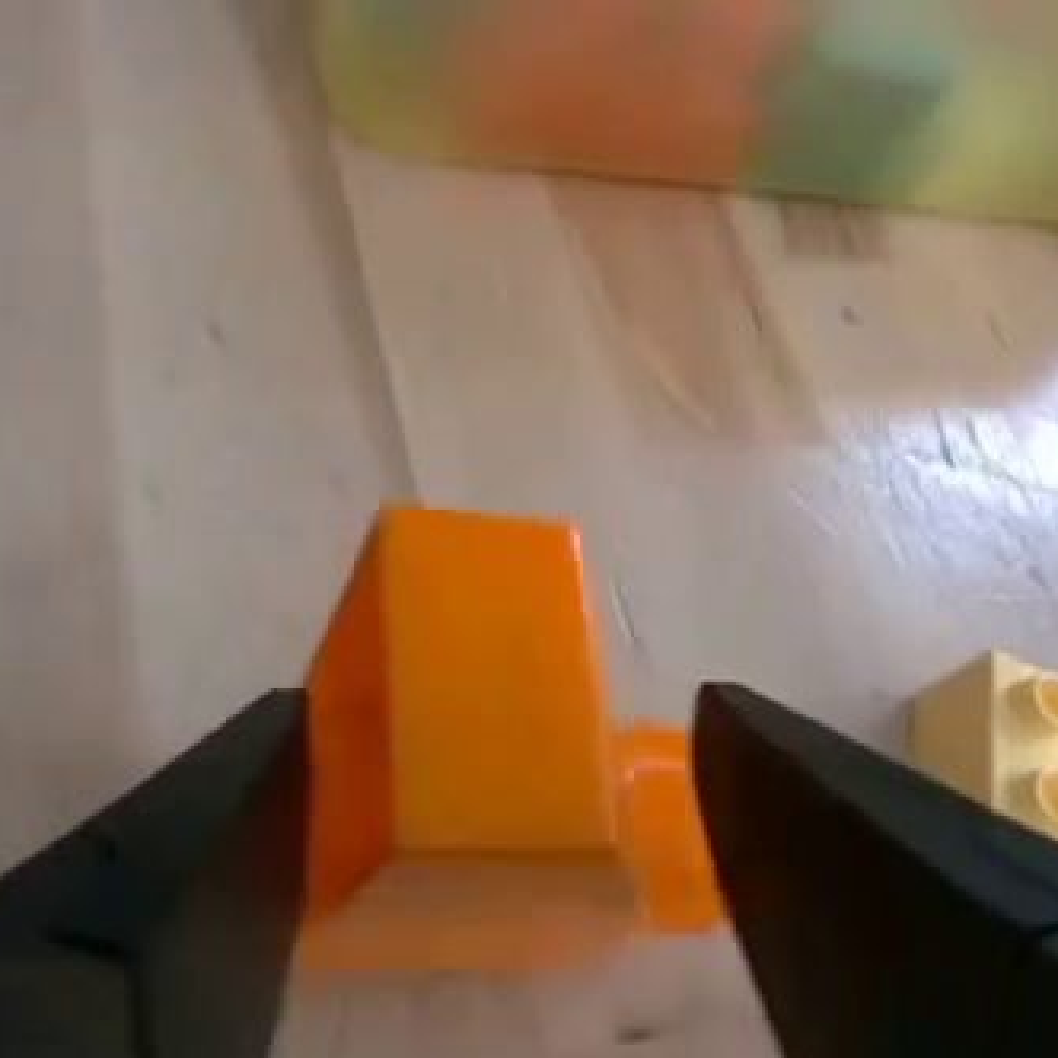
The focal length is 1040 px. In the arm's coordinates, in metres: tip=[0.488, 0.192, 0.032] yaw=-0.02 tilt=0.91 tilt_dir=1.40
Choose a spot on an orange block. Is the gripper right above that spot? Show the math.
Orange block: at (457, 709)
Going straight down, the gripper lands at: (525, 742)
Offset right in the image ≈ -0.013 m
Offset up in the image ≈ -0.006 m (as if seen from straight overhead; perspective puts the point's pixel above the landing spot)
Image right, in the arm's axes = (cos(yaw), sin(yaw)) = (cos(-0.02), sin(-0.02)) = (1.000, -0.020)
Image up, in the arm's axes = (-sin(yaw), cos(yaw)) = (0.020, 1.000)
Move = offset right × image right + offset up × image up = -0.013 × (1.000, -0.020) + (-0.006) × (0.020, 1.000) = (-0.013, -0.006) m
Target = tip + move = (0.488, 0.192) + (-0.013, -0.006) = (0.475, 0.186) m
Distance to move = √((-0.013)² + (-0.006)²) = 0.014 m
Lined up (within 0.02 m)? 0.014 < 0.02, so yes
